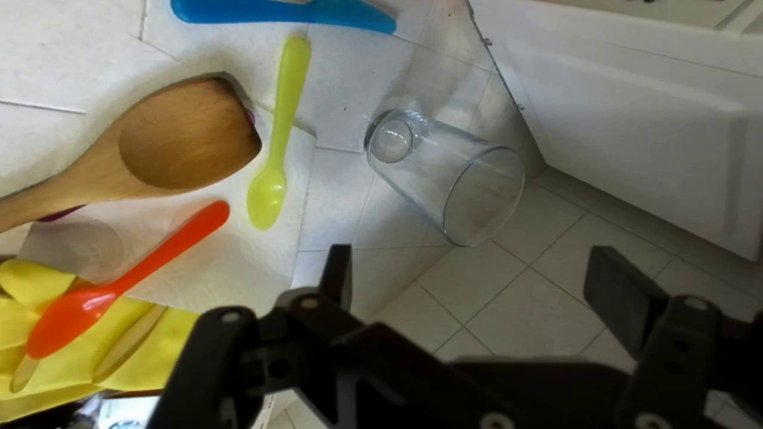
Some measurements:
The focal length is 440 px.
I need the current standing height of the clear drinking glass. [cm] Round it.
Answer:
13 cm.
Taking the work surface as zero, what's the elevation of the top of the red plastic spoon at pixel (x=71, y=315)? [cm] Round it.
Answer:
6 cm.
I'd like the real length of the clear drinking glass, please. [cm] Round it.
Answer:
15 cm.
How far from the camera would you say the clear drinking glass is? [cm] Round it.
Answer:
36 cm.
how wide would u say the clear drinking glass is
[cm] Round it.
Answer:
7 cm.
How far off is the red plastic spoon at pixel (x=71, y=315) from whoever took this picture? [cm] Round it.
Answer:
28 cm.
